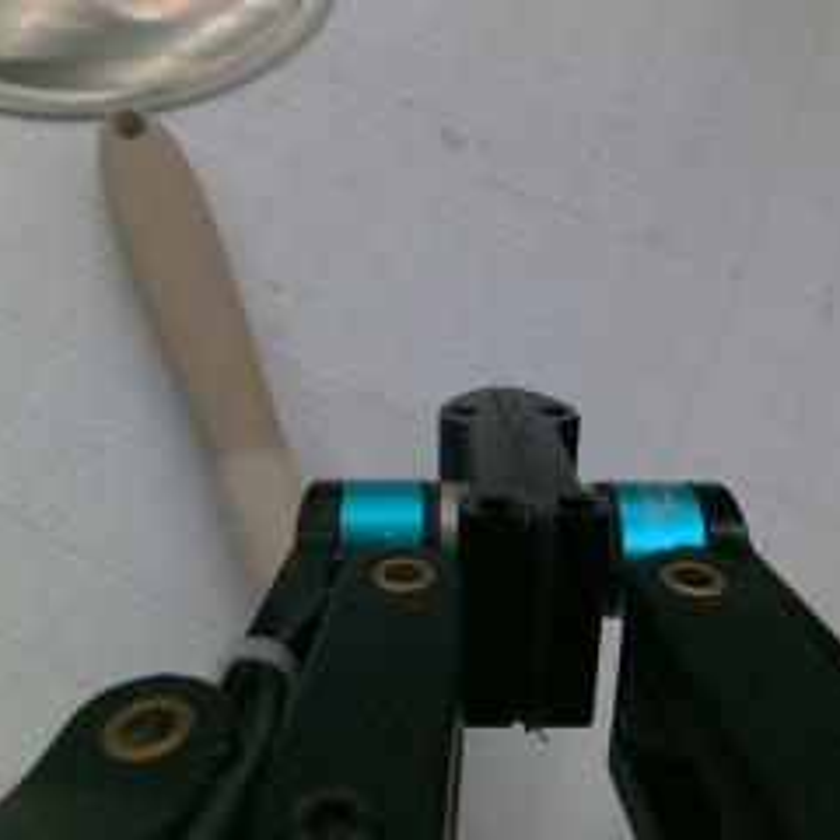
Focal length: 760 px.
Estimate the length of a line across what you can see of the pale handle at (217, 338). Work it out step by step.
True size ≈ 1.9 cm
Edge pixels: (166, 358), (248, 327)
Apparent size = √((248 - 166)² + (358 - 327)²) = 88 px
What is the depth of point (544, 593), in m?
0.073
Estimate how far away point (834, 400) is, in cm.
18.0
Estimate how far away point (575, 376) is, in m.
0.181
